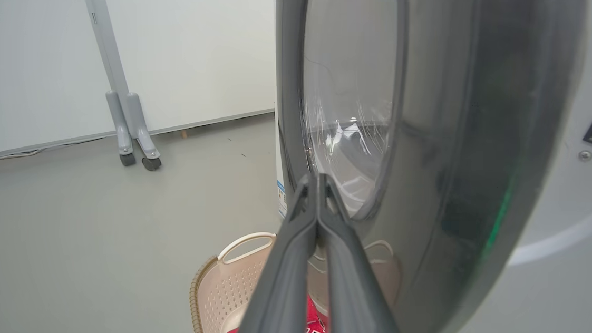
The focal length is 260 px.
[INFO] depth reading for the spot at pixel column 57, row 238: 681 millimetres
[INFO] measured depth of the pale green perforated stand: pale green perforated stand not visible
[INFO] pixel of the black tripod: not in the image
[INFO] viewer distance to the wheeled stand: 1013 millimetres
